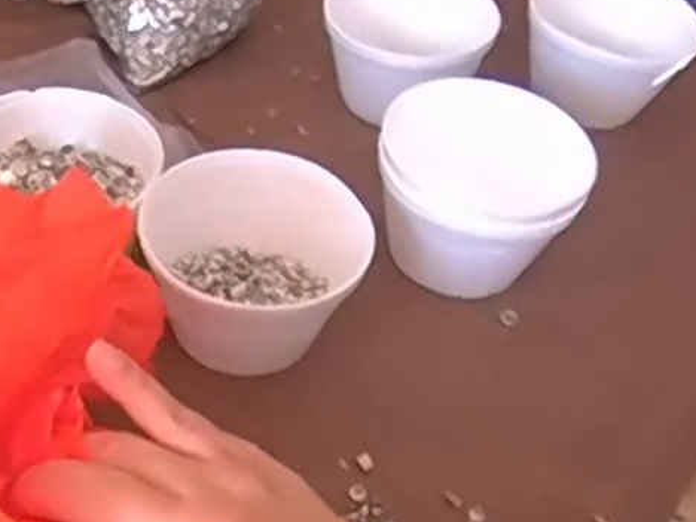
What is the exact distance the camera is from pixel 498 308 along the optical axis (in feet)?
2.103

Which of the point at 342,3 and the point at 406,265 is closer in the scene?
the point at 406,265

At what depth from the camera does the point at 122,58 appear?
29.78 inches

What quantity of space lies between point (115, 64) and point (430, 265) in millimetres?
309

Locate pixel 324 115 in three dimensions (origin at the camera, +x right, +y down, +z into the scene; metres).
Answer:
(-0.018, -0.110, 0.764)

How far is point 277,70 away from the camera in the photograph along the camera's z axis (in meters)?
0.789

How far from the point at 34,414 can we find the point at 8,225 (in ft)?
0.253

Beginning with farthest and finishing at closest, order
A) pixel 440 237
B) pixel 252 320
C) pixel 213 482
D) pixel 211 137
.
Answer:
pixel 211 137
pixel 440 237
pixel 252 320
pixel 213 482

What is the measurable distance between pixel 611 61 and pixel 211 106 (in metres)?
0.294

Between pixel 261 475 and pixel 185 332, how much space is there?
0.191 meters

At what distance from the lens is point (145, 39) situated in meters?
0.751

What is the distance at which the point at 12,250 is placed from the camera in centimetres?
38.5

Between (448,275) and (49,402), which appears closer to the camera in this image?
(49,402)

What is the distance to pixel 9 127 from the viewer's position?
1.971ft

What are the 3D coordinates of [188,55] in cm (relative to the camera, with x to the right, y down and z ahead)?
(-12.2, -15.7, 76.6)

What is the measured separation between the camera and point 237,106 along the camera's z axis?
75.6cm

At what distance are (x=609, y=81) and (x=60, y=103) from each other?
1.304ft

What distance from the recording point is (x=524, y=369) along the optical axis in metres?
0.628

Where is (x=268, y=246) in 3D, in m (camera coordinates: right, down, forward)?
(-0.049, -0.009, 0.619)

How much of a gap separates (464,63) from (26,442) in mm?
449

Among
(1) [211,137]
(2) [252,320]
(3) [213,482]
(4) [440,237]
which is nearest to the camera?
(3) [213,482]

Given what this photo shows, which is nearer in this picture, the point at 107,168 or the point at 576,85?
the point at 107,168

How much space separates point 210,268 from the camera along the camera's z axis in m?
0.599
